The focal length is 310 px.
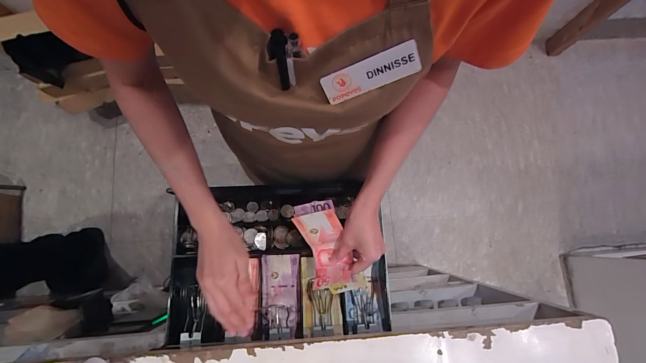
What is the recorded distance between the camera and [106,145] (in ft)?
4.584

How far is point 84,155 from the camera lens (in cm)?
139.0

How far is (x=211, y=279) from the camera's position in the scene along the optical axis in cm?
38.8

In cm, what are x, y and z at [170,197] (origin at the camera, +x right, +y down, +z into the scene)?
(-66.0, 6.8, 132.0)

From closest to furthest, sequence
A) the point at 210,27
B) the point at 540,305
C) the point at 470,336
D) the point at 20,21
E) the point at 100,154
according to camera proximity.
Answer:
the point at 210,27
the point at 470,336
the point at 540,305
the point at 20,21
the point at 100,154

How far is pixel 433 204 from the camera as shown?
132.5 centimetres

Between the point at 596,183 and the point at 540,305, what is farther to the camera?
the point at 596,183

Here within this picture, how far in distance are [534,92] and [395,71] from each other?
1.453 metres

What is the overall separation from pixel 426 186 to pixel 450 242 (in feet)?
0.837

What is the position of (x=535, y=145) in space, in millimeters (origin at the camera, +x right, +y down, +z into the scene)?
(922, -156, 1322)

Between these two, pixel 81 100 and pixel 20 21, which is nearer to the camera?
pixel 20 21

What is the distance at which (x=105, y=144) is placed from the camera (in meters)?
1.400

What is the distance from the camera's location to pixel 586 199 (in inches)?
50.58

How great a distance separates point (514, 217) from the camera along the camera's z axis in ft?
4.290

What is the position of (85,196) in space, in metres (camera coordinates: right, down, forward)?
(-1.049, 0.065, 1.347)

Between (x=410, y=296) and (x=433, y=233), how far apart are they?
57.7 cm

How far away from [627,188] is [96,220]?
7.394 feet

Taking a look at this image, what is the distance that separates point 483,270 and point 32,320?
1419mm

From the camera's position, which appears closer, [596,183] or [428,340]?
[428,340]

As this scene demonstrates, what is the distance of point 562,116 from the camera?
1334mm

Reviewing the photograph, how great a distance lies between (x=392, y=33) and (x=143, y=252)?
134.8 centimetres

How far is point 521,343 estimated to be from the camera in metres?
0.454

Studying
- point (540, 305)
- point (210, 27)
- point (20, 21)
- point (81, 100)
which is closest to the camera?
point (210, 27)
